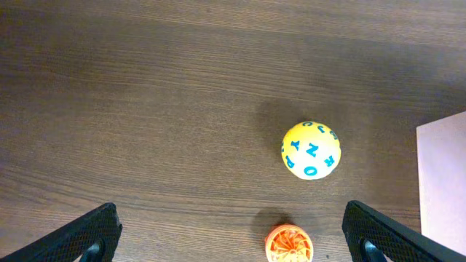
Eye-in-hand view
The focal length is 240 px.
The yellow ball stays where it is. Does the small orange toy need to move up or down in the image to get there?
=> Up.
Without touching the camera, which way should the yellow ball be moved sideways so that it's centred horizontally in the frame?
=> Left.
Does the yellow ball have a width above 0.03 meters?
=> Yes.
